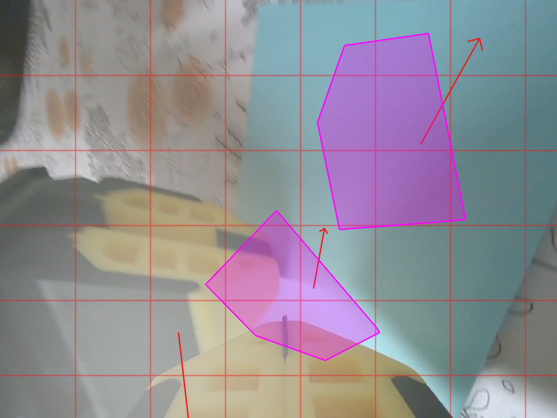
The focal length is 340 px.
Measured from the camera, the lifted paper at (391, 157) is 9.4cm away.
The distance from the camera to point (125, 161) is 20.1cm.
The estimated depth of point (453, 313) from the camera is 9.0cm.
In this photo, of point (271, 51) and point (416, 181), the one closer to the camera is point (416, 181).
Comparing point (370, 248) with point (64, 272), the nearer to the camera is point (64, 272).
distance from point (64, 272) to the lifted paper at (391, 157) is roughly 8.8cm
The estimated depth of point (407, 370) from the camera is 6.5cm.
